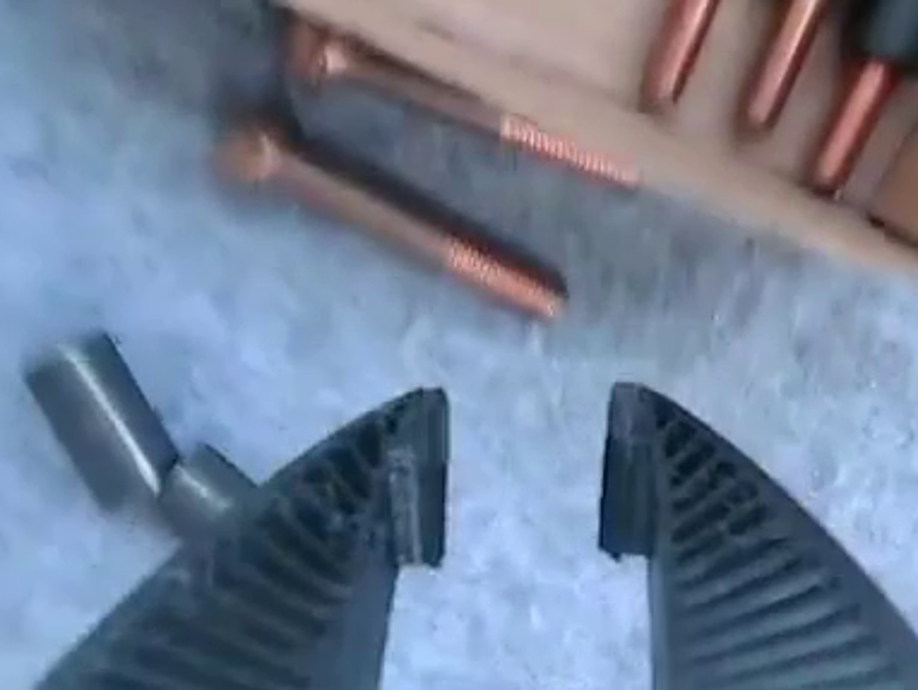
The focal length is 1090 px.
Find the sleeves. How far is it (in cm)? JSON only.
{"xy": [121, 431], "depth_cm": 22.3}
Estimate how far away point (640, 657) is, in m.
0.241
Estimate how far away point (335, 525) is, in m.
0.103
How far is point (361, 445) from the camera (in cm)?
11.5
